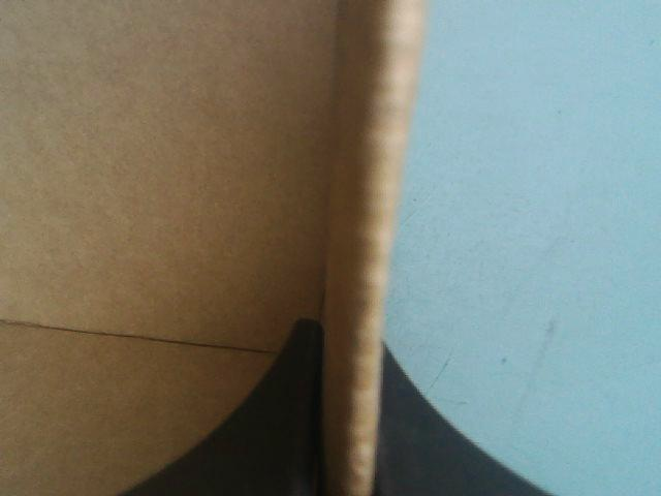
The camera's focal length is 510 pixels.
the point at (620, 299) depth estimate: 34 centimeters
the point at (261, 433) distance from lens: 7 centimeters
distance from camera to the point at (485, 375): 32 centimeters
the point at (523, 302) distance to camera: 33 centimeters
